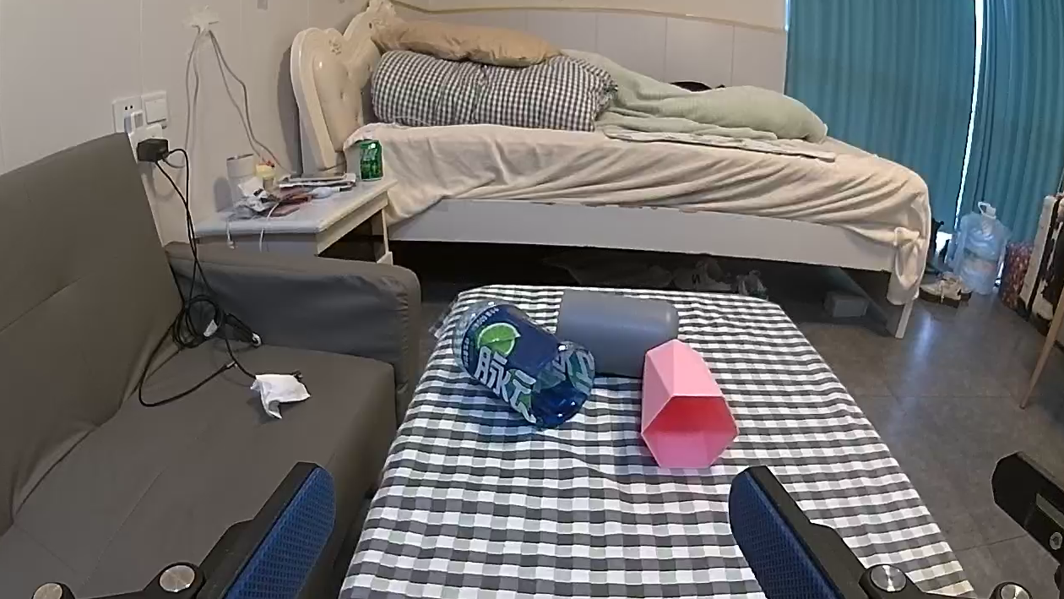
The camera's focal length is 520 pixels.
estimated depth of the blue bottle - 37 cm
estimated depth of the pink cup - 34 cm
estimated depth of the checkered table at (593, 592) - 26 cm
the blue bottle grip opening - 6 cm
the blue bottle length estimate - 11 cm
